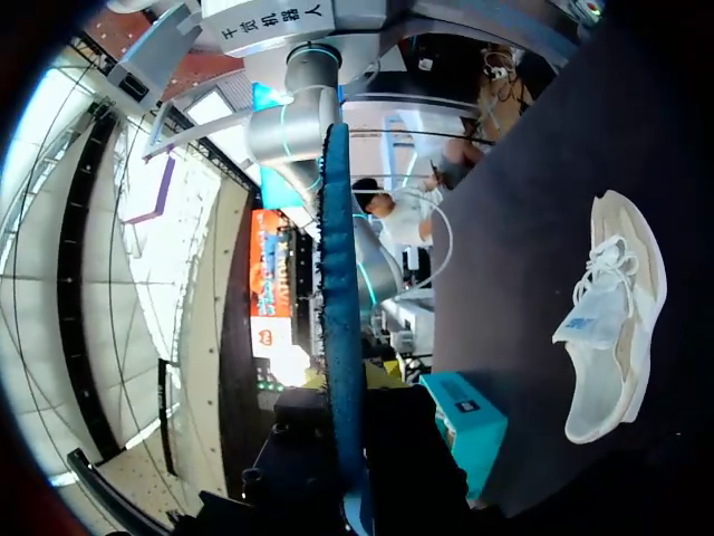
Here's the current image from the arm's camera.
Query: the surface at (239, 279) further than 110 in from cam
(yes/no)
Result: Yes
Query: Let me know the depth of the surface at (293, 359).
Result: 510.0 cm
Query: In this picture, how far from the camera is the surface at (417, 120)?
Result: 166.0 cm
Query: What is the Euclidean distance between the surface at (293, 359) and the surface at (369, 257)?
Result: 518.7 cm
